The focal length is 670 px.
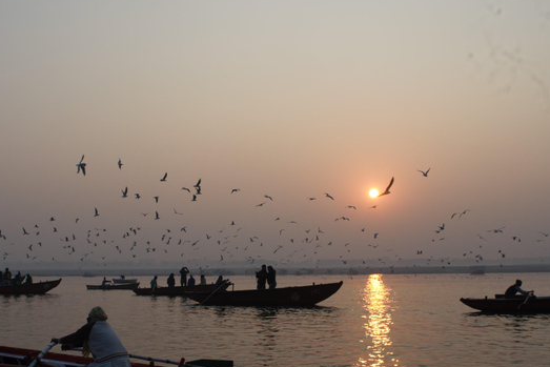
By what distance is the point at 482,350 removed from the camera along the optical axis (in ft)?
68.6

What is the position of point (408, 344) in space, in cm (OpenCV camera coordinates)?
(460, 555, 2307)

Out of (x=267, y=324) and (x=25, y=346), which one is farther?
(x=267, y=324)

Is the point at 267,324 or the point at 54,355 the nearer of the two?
the point at 54,355

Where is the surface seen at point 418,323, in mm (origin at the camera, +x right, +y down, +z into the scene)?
(6757, 6619, 31670)

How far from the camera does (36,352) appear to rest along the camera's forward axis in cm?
1457

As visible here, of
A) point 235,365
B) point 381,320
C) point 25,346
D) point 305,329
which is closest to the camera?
point 235,365

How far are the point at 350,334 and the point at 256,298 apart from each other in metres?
14.2

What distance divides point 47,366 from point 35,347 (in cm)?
1045

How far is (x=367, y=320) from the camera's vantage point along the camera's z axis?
3344 cm

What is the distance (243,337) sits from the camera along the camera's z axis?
25112 millimetres

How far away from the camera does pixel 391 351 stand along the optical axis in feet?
69.1

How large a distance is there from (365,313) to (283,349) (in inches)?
687

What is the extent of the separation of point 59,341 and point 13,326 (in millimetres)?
20410

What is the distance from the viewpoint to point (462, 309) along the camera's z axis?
130 feet

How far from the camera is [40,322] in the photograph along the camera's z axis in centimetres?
3254

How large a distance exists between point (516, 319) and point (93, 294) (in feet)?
148

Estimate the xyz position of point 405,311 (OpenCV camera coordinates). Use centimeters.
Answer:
(778, 767, 3999)

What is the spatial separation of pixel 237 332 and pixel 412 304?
24056 mm

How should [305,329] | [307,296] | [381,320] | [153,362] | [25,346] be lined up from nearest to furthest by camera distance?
[153,362] < [25,346] < [305,329] < [381,320] < [307,296]

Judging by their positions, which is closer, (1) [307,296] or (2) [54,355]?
(2) [54,355]

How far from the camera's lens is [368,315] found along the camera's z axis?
36314mm

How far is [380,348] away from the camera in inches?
860
